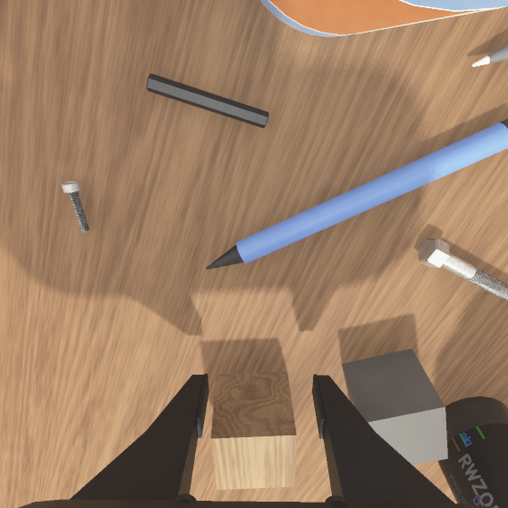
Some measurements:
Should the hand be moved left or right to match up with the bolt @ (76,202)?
left
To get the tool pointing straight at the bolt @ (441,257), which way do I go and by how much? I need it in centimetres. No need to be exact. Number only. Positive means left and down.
-6, -5
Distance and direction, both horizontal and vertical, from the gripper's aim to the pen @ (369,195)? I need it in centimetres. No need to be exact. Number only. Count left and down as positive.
-4, -7
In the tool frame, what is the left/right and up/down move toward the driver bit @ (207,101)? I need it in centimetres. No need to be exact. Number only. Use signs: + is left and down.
2, -10
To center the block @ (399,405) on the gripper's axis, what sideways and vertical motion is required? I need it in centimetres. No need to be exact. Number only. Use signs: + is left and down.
-5, 1
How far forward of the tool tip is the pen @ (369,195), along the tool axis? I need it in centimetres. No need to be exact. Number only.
1
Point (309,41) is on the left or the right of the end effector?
right
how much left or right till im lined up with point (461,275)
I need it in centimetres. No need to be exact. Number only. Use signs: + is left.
-8
